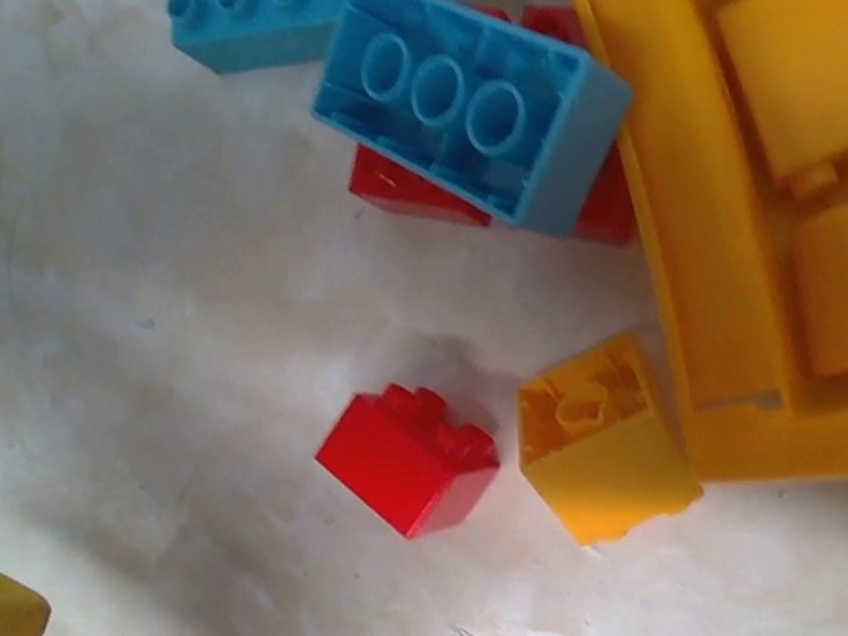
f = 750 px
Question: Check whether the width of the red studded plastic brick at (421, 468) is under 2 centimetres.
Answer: no

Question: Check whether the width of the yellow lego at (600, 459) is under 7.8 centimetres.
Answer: yes

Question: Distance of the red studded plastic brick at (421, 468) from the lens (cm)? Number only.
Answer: 17

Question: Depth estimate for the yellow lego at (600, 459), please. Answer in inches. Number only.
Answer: 6

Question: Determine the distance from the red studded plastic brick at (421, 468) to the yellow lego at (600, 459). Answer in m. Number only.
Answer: 0.04

